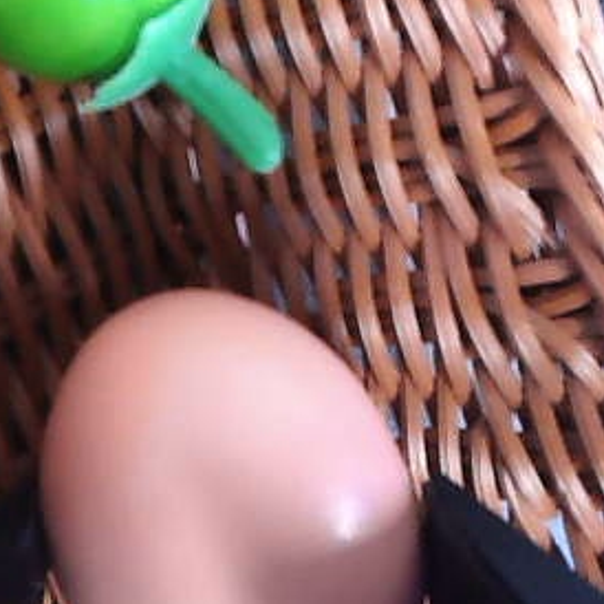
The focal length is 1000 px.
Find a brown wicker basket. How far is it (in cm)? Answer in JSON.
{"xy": [453, 225], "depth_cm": 12.3}
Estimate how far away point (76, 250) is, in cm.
13.7
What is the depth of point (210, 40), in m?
0.129
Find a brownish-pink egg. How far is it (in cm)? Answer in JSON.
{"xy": [228, 490], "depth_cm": 10.2}
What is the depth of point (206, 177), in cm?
13.7
